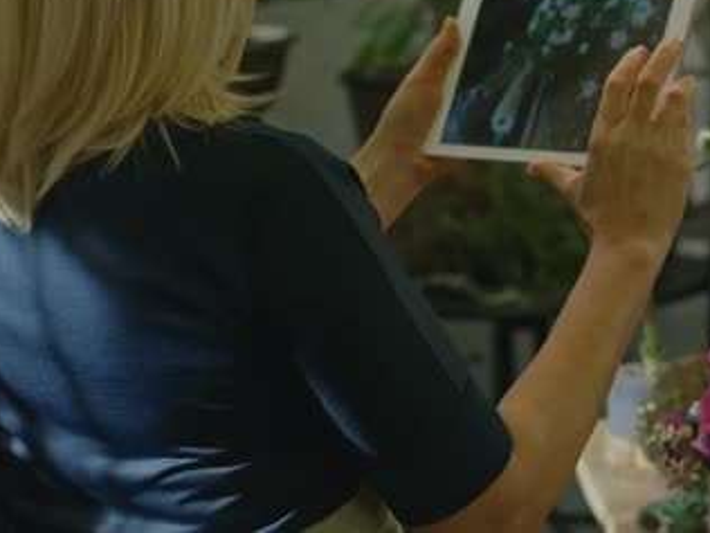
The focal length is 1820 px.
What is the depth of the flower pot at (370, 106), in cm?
399.4
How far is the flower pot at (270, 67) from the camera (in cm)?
339.5
